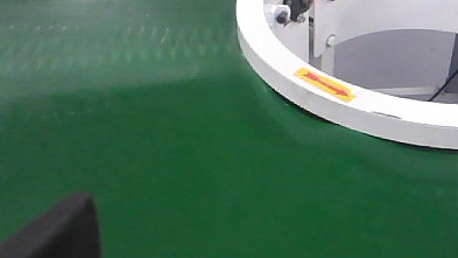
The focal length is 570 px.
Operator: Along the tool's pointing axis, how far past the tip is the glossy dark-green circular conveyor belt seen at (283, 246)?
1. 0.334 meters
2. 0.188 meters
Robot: 1
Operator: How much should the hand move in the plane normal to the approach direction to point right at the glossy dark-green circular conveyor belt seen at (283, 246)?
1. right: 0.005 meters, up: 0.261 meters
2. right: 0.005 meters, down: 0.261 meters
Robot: 2
